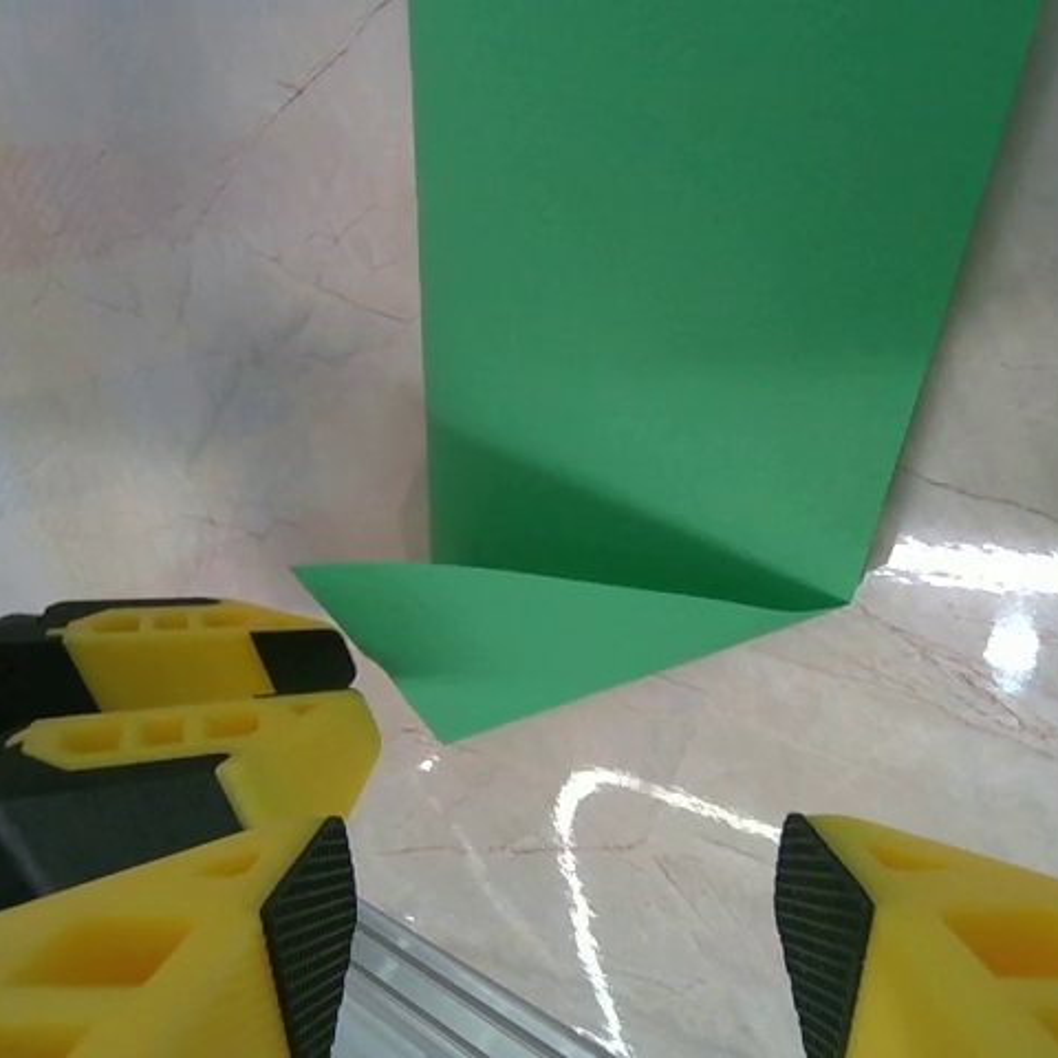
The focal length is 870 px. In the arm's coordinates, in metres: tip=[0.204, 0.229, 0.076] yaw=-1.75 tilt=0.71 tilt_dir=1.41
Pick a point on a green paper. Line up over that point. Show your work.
Green paper: pixel (699, 208)
Where the gripper would land: (830, 606)
Offset right in the image ≈ -0.029 m
Offset up in the image ≈ 0.058 m
Image right, in the arm's axes = (cos(yaw), sin(yaw)) = (cos(-1.75), sin(-1.75)) = (-0.178, -0.984)
Image up, in the arm's axes = (-sin(yaw), cos(yaw)) = (0.984, -0.178)
Move = offset right × image right + offset up × image up = -0.029 × (-0.178, -0.984) + 0.058 × (0.984, -0.178) = (0.062, 0.018) m
New position = tip + move = (0.204, 0.229) + (0.062, 0.018) = (0.266, 0.247) m
Distance to move = √(0.062² + 0.018²) = 0.065 m
Lined up before moving (within 0.02 m)? 0.065 ≥ 0.02, so no
